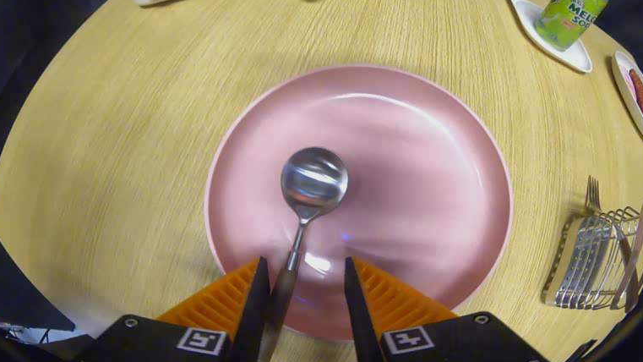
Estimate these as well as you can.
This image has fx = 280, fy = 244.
So how far is the pink plate located at (427,174) from the metal spoon located at (313,181), in cm? Digits only. Answer: 9
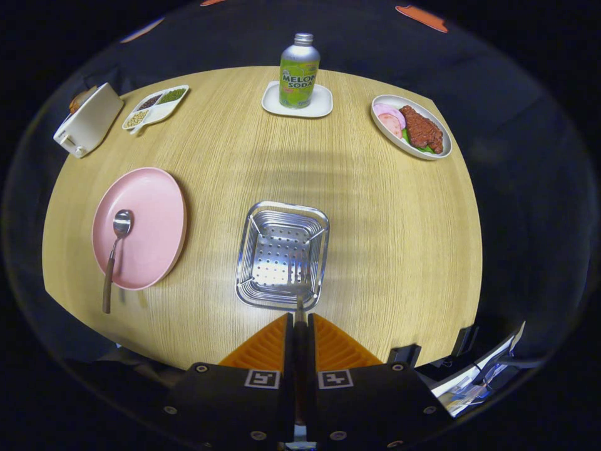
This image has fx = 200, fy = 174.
So how far is the surface at (360,104) from the flat pink round plate located at (153,213), in cm? Digits only. Answer: 48
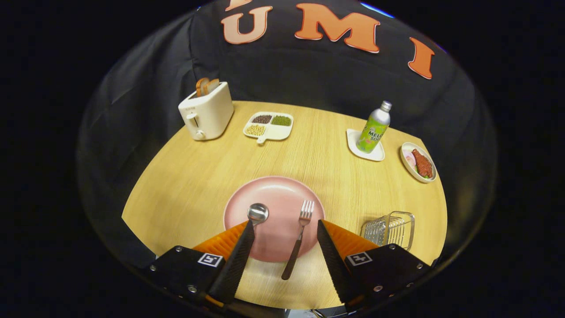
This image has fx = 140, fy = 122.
So how far is the green bottle located at (374,128) from the wooden table located at (198,176), in cm? Digits only. Answer: 54
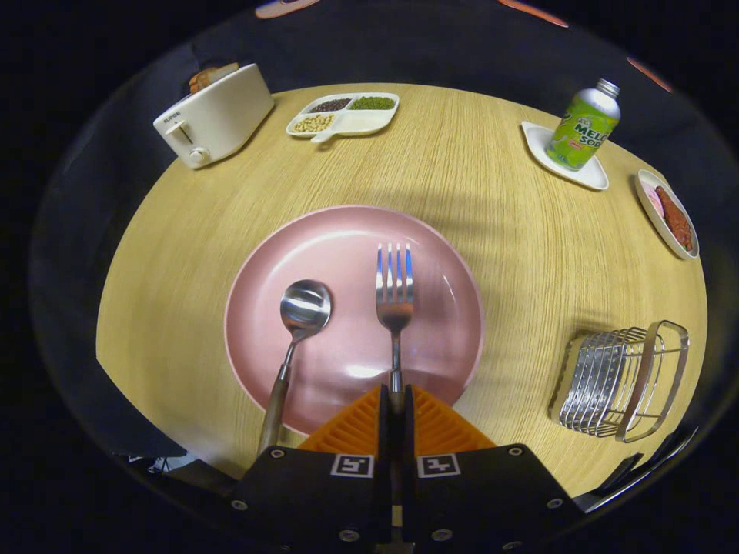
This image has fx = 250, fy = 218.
So how far is the surface at (262,419) from the fork located at (395,296), in cm? Digits only. Answer: 19
